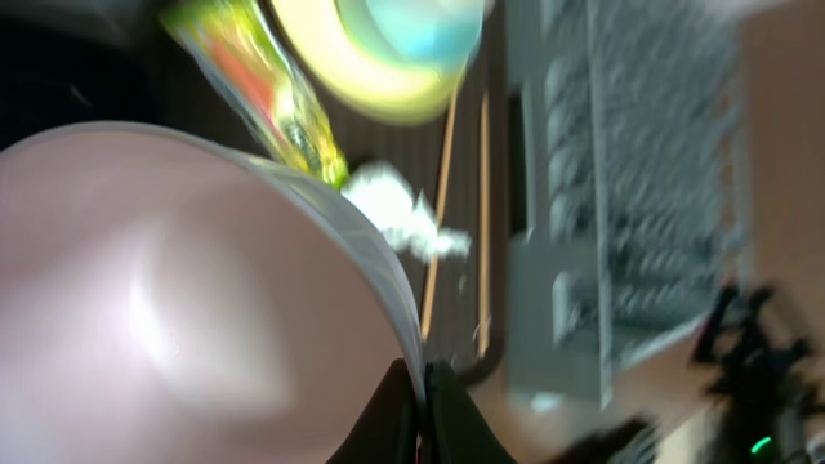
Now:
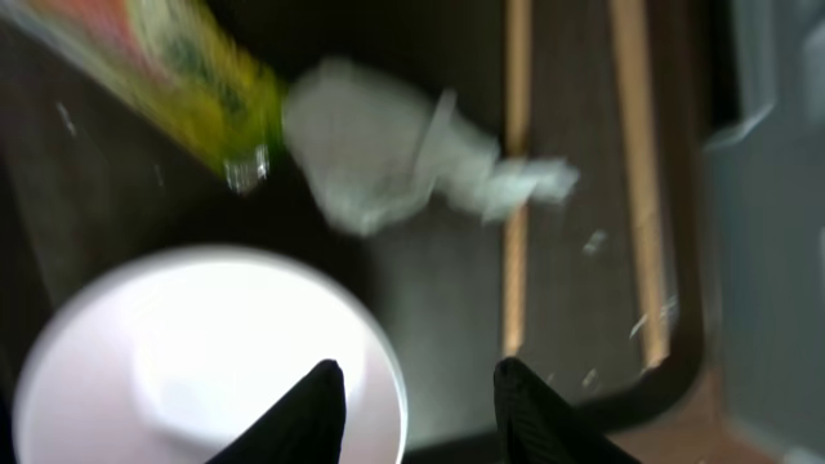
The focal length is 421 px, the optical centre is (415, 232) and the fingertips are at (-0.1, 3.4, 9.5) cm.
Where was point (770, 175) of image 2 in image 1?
[534, 258]
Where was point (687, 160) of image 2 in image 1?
[503, 247]
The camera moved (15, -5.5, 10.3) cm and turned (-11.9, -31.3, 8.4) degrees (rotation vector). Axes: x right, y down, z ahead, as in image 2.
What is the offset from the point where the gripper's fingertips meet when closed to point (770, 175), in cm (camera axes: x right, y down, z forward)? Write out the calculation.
Match in image 1: (534, 258)
Lens distortion: small
Without the rotation = (534, 258) rotated by (11.9, 31.3, -8.4) degrees = (869, 112)
Shift in x = 869 - 770 = 99 px
Pixels from centre = 869 - 415 = 454 px
Depth = (focal length * move right - pixels from centre * move ahead) / shift = (421 * 15 - 454 * 10.3) / 99 = (6315 - 4676.2) / 99 = 1638.8 / 99 = 16.6 cm
Right of the camera ≈ 14.2 cm
Down from the camera ≈ -2.3 cm
Offset = (right, down, depth) - fingertips = (14.2, -2.3, 16.6) - (-0.1, 3.4, 9.5) = (14.3, -5.7, 7.1) cm
Would closing now pinch that exact spot? no
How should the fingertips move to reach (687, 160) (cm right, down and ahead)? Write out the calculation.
Match in image 1: (503, 247)
Lens distortion: small
Without the rotation = (503, 247) rotated by (11.9, 31.3, -8.4) degrees = (809, 107)
Shift in x = 809 - 687 = 122 px
Pixels from centre = 809 - 415 = 394 px
Depth = (focal length * move right - pixels from centre * move ahead) / shift = (421 * 15 - 394 * 10.3) / 122 = (6315 - 4058.2) / 122 = 2256.8 / 122 = 18.5 cm
Right of the camera ≈ 12.1 cm
Down from the camera ≈ -3.2 cm
Offset = (right, down, depth) - fingertips = (12.1, -3.2, 18.5) - (-0.1, 3.4, 9.5) = (12.2, -6.6, 9.0) cm
Would closing now pinch that exact spot? no
